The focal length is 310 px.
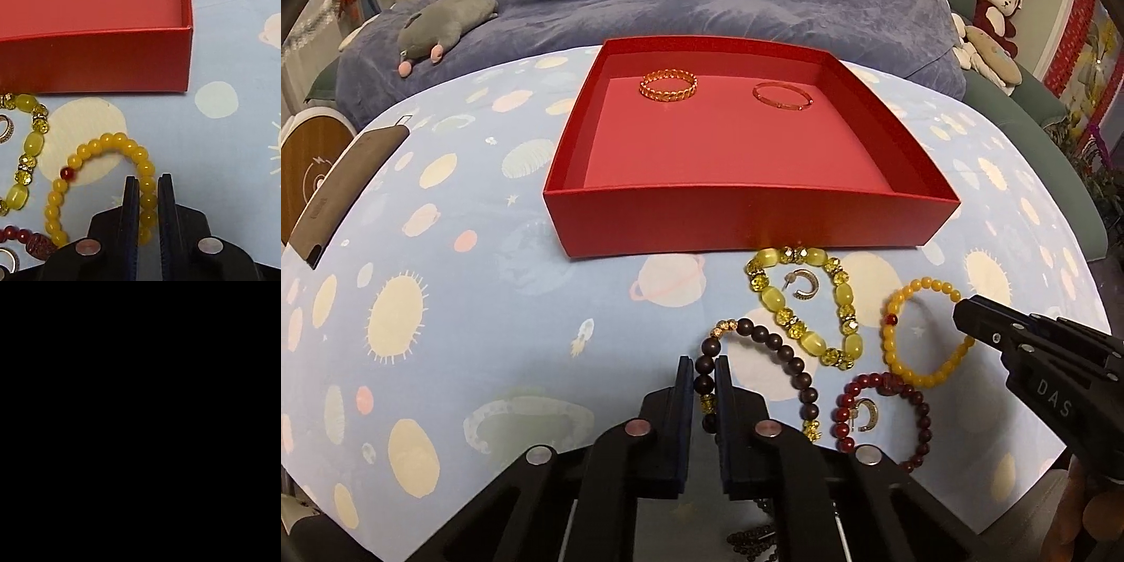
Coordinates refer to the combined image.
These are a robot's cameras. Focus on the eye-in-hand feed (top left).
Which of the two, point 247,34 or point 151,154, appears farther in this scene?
point 247,34

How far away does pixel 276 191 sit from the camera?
0.144 meters

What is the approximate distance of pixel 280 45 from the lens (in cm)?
17.8

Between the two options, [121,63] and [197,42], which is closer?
[121,63]

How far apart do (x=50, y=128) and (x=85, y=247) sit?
104 mm

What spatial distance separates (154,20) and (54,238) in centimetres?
14.6

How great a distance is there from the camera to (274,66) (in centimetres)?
17.2

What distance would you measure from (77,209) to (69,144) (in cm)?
3.7

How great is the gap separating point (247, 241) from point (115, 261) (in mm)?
81

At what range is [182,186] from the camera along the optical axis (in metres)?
0.152

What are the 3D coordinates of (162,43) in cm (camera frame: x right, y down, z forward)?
(1.0, -4.3, 13.2)

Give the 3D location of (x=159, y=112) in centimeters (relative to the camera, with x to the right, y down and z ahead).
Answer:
(1.1, -1.6, 17.0)

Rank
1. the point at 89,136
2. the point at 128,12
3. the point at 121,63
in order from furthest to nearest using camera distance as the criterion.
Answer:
1. the point at 128,12
2. the point at 89,136
3. the point at 121,63

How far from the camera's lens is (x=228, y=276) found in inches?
2.72

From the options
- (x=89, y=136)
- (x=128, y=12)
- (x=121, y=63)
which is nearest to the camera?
(x=121, y=63)

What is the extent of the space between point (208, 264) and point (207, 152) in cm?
8.7

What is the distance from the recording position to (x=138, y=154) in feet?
0.509

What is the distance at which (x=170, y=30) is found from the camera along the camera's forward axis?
0.406ft

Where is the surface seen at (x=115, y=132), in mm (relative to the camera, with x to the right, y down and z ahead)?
(-14, -4, 168)

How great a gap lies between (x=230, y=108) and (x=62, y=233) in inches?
4.33

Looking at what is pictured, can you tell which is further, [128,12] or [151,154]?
[128,12]

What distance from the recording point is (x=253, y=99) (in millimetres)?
166

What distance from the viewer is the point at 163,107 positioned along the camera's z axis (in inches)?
6.73
